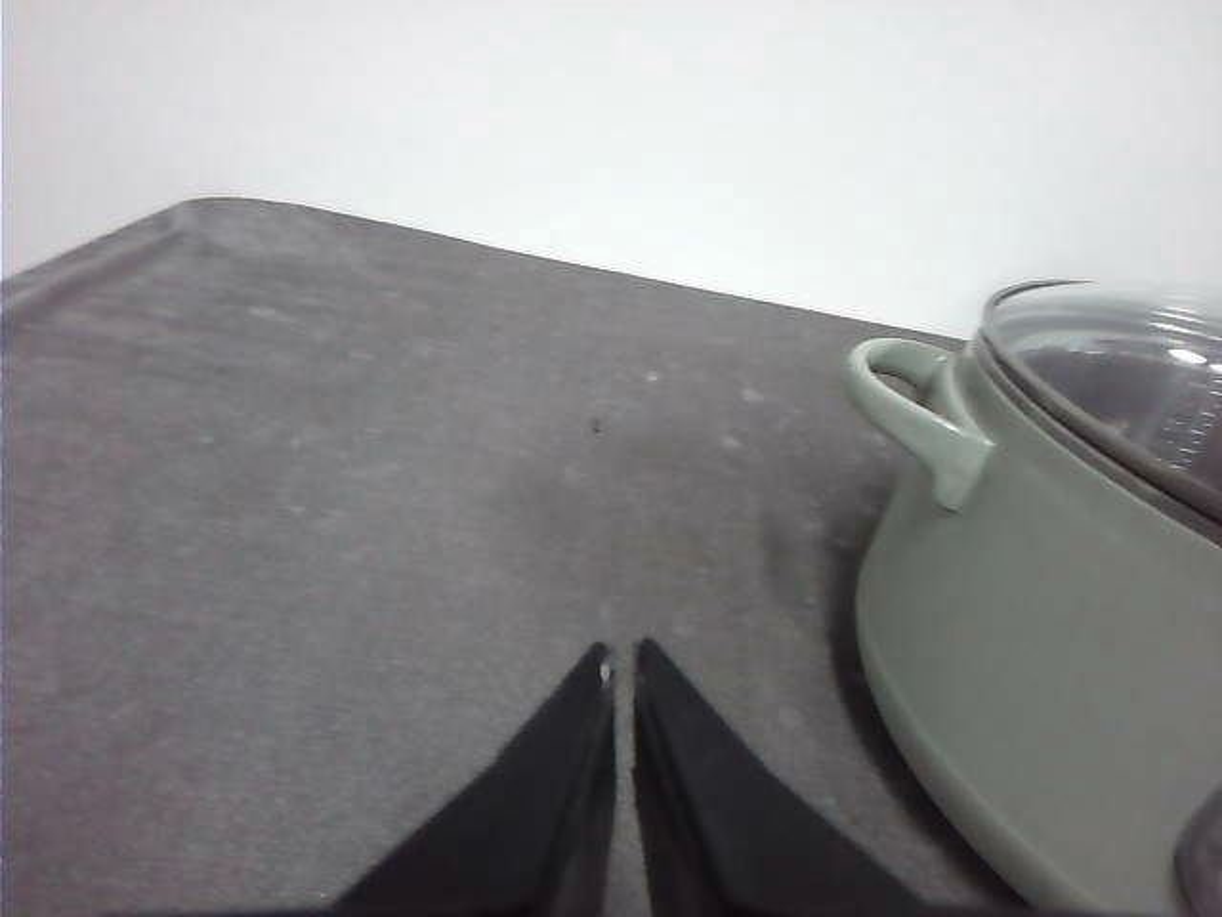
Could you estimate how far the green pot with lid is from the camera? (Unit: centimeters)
22.6 centimetres
